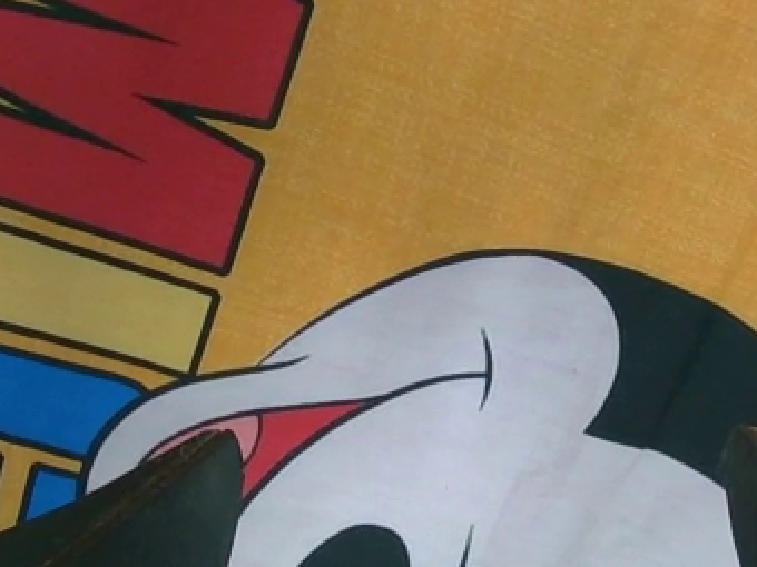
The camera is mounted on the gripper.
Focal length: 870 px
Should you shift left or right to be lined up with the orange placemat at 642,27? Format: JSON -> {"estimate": "right"}
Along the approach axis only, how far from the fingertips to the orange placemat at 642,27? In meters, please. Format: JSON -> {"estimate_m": 0.134}
